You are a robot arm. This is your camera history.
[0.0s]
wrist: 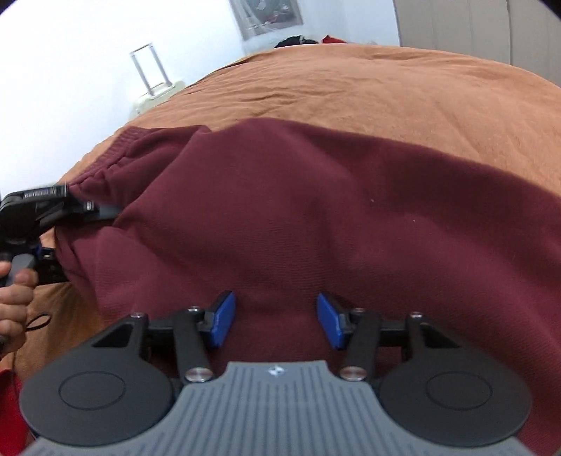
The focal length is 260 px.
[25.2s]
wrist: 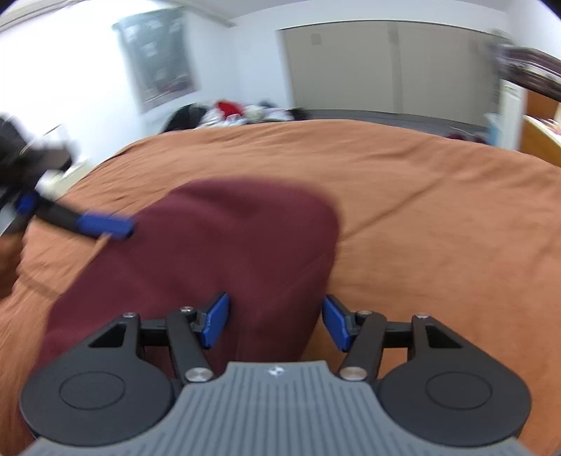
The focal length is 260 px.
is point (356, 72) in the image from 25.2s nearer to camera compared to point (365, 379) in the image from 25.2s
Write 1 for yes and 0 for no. 0
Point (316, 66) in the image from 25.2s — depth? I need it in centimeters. 256.7 cm
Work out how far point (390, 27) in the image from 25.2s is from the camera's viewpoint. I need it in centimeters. 187.5 cm
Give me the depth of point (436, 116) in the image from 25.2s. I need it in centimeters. 228.1 cm
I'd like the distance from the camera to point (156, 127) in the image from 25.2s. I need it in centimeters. 220.9 cm
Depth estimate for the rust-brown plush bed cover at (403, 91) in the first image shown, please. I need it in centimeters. 30.3 cm
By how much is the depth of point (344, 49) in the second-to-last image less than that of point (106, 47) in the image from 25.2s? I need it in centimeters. 91.7 cm
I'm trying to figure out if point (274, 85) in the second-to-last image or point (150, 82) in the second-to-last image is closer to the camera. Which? point (274, 85) in the second-to-last image
